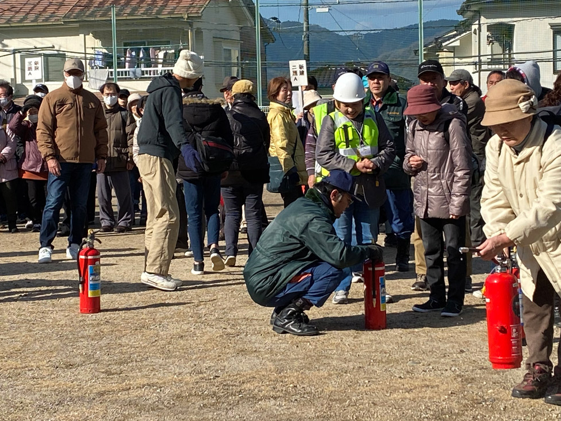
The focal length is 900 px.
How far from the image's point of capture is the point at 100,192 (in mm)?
13165

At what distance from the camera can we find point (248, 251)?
35.6 ft

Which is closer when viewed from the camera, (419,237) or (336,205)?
(336,205)

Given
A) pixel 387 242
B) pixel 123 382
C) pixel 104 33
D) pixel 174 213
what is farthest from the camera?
pixel 104 33

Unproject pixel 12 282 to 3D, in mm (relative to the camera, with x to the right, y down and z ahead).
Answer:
(-2720, 734, 9129)

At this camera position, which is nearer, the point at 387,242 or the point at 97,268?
the point at 97,268

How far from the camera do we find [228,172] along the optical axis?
9269 mm

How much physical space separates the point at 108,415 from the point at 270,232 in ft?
7.39

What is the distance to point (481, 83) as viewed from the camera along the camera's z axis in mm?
22734

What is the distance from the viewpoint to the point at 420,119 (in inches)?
279

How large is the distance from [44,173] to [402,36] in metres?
11.5

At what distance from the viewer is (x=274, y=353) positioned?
6.10 metres

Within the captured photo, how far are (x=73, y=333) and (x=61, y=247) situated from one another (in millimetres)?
4873

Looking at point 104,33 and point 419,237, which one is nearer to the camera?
point 419,237

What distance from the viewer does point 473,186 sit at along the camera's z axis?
8.17 m

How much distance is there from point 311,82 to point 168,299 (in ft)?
18.4

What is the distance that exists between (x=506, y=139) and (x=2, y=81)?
998 inches

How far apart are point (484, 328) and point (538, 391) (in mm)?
1753

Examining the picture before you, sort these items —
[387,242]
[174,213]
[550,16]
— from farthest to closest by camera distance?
[550,16] > [387,242] > [174,213]

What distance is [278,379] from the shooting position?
216 inches

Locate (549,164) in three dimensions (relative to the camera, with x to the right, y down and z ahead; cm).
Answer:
(135, -23, 453)

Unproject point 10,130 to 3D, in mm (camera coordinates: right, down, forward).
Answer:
(-3940, -1163, 13099)

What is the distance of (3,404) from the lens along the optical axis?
513 cm
